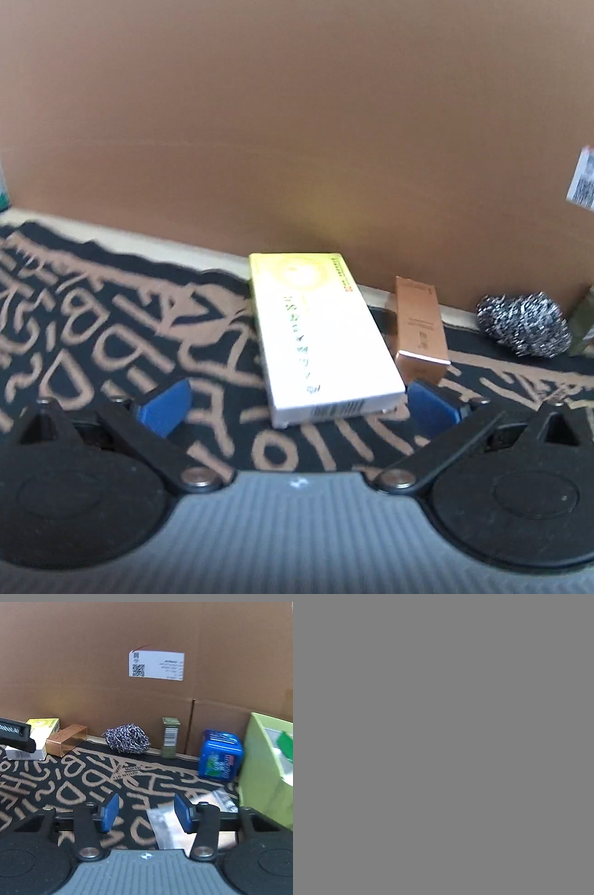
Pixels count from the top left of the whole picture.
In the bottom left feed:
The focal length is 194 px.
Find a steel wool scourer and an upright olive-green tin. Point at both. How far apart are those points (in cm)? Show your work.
Steel wool scourer: at (126, 738), depth ≈ 29.0 cm
Upright olive-green tin: at (171, 737), depth ≈ 28.4 cm
Difference across the image ≈ 6.5 cm
Depth difference = 29.0 − 28.4 = 0.6 cm
Straight-line distance = √(difference across the image² + depth difference²) = √(6.5² + 0.6²) = 6.5 cm
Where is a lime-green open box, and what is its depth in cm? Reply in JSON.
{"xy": [278, 807], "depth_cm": 12.7}
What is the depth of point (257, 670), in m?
0.22
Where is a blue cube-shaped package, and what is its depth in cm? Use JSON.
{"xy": [221, 757], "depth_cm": 24.2}
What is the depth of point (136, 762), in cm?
28.2
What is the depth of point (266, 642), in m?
0.20
